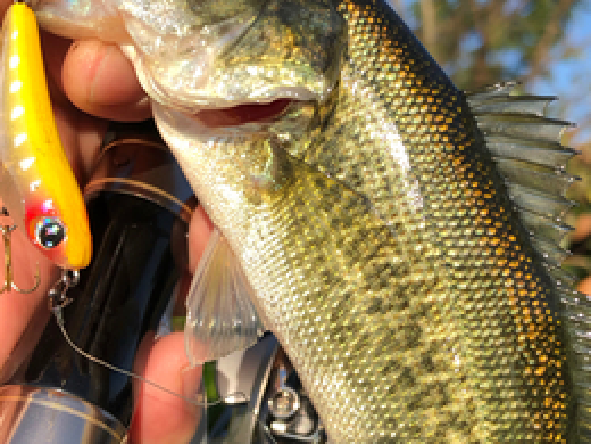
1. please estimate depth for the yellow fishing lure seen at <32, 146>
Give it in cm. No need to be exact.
16 centimeters
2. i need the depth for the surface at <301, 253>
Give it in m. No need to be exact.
0.17 meters
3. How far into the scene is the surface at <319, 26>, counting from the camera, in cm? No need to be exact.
17 centimeters
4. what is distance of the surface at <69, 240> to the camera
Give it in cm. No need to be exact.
16 centimeters
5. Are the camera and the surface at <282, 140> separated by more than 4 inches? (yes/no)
yes
